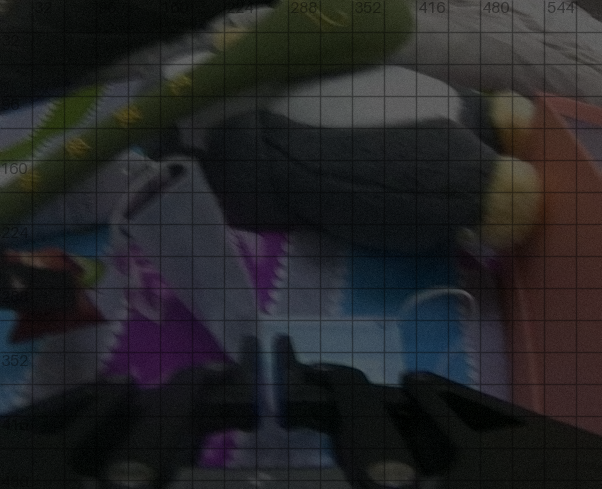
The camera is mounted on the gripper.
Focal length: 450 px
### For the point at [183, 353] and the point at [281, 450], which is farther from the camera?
the point at [183, 353]

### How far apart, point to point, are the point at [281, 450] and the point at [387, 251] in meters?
0.151 m

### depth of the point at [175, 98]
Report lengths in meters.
0.258 m

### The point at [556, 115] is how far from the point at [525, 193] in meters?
0.056 m

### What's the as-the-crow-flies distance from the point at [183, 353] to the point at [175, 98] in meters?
0.152 m

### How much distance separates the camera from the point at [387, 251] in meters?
0.289 m

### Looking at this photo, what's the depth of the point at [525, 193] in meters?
0.214 m

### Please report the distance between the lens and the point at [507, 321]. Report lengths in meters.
0.243 m

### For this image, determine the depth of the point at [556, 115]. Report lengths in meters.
0.220 m

